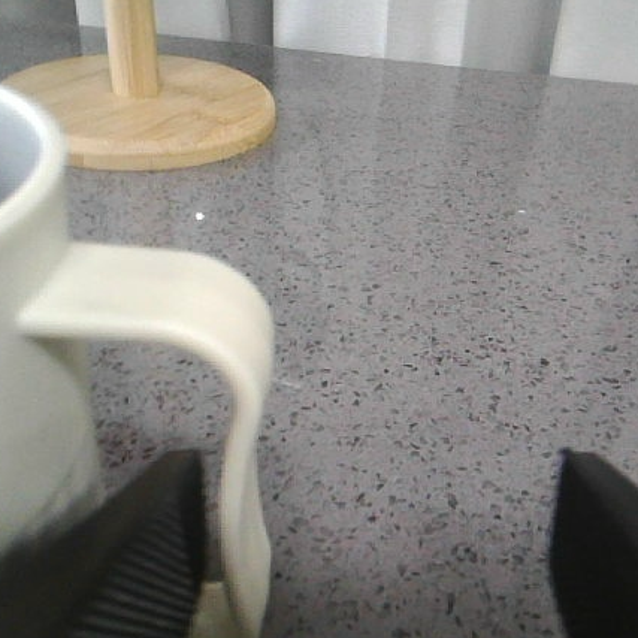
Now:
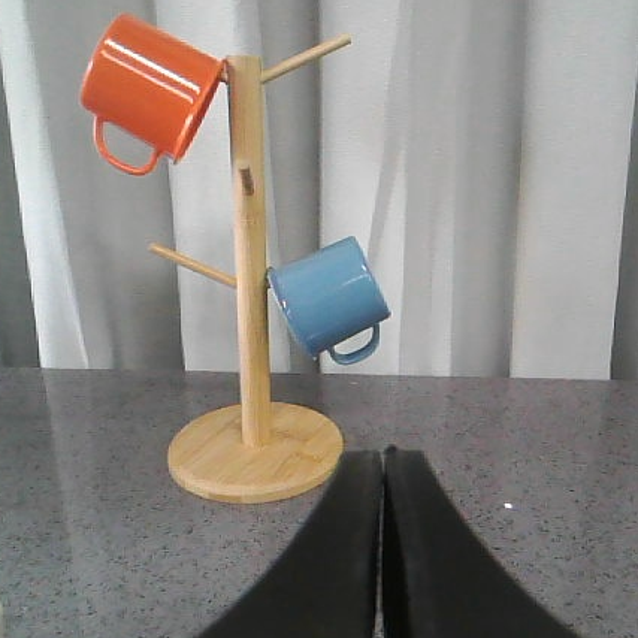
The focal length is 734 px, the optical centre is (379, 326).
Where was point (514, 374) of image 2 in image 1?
[555, 72]
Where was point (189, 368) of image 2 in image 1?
[83, 23]
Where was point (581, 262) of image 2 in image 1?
out of view
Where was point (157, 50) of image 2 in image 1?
out of view
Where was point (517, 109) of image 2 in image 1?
out of view
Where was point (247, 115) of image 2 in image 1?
out of view
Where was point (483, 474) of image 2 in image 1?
[488, 172]
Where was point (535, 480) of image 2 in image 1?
[571, 186]
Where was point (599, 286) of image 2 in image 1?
out of view
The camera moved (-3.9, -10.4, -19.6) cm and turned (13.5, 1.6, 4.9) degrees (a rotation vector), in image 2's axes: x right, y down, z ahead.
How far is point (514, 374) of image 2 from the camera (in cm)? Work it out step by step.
Same point in image 1: (555, 72)
Lens distortion: small
Corrected for the turn = (555, 72) rotated by (-13.5, -1.6, -4.9) degrees = (511, 243)
Shift in y = 243 - 374 = -131 px
Pixels from centre = 243 - 326 = -83 px
Depth = (focal length * move down - pixels from centre * move ahead) / shift = (734 * (-10.4) - (-83) * (-19.6)) / (-131) = (-7633.6 - 1626.8) / (-131) = -9260.4 / (-131) = 70.7 cm
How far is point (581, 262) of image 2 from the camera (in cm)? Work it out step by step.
Same point in image 1: out of view, so can't triangulate
Depth by eye ~ 66.2 cm
